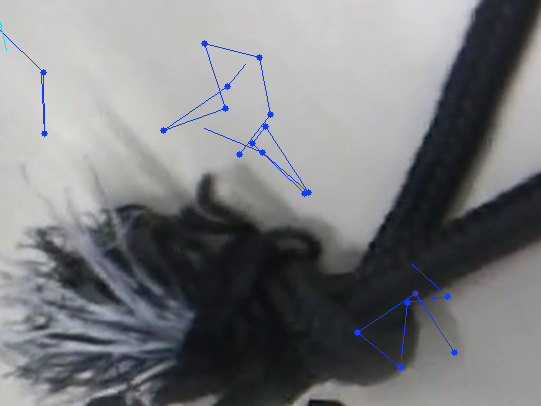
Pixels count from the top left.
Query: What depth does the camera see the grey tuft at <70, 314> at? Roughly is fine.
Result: 0.13 m or so.
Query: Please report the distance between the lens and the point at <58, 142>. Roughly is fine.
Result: It's about 0.16 m away.
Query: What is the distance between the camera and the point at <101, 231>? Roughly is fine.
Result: It's 0.14 m away.
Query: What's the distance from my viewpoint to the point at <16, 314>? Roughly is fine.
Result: Roughly 0.14 m.
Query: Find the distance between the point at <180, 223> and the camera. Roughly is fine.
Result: I'd say 0.14 m.
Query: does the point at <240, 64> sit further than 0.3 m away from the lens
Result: no
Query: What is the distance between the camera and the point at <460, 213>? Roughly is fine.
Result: About 0.13 m from the camera.
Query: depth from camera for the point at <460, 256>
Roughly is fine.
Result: Around 0.12 m.
